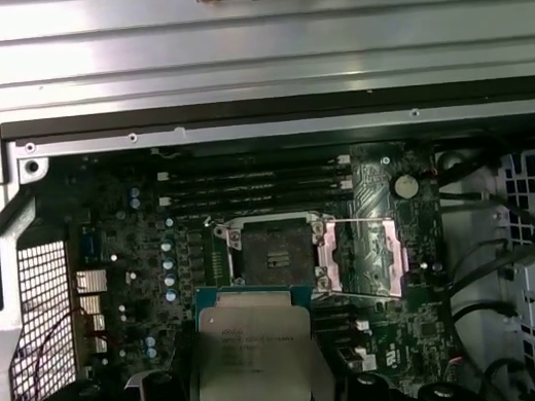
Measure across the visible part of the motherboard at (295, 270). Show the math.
Physical size: about 30.1 cm
Edge pixels: (75, 275), (442, 267)
Size in pixels = sqrt((442 - 75)^2 + (275 - 267)^2) = 367 px
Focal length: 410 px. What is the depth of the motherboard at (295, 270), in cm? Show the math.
Depth = focal length * physical size / size in pixels = 410 * 30.1 / 367 = 33.6 cm
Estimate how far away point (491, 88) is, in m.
0.196
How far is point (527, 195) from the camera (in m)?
0.330
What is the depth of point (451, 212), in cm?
36.2
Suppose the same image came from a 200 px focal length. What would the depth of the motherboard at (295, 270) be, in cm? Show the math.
Depth = focal length * physical size / size in pixels = 200 * 30.1 / 367 = 16.4 cm
